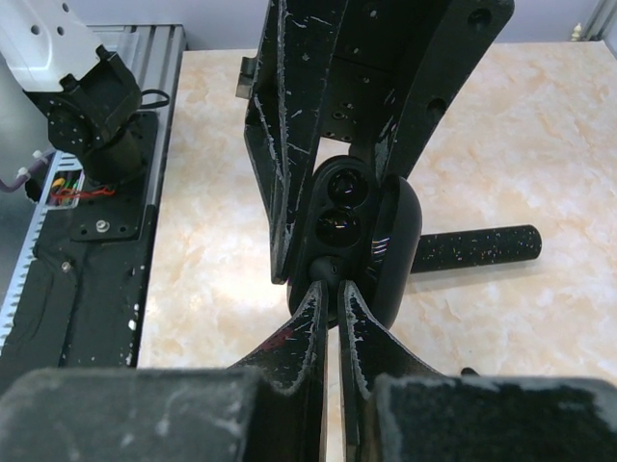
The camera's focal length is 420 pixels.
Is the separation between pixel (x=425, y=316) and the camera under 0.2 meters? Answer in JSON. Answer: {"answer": false}
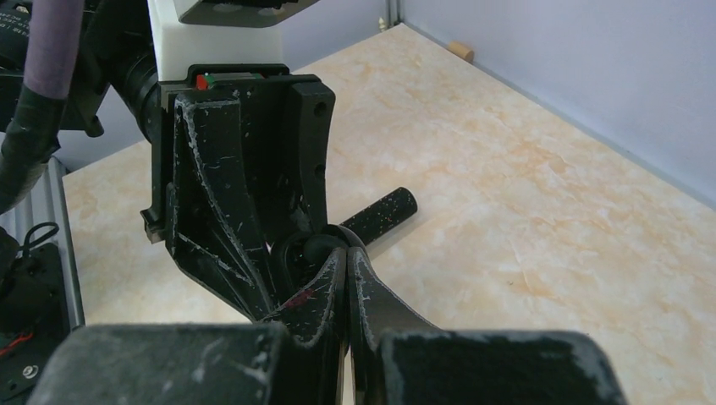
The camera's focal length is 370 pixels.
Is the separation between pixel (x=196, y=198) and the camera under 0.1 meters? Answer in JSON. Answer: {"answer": false}
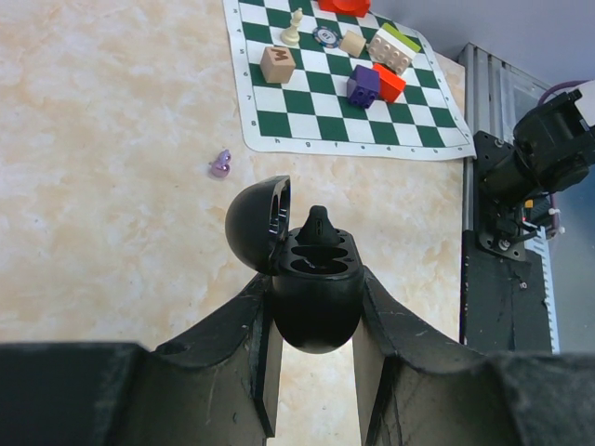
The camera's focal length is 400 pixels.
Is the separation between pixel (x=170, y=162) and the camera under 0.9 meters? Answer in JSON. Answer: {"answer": true}
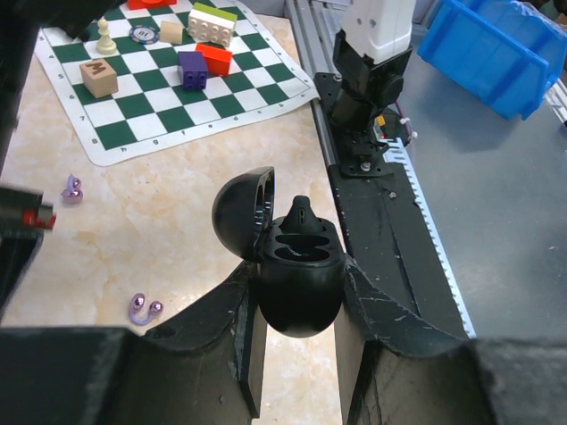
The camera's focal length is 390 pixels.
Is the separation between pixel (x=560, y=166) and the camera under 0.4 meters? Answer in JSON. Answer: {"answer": false}
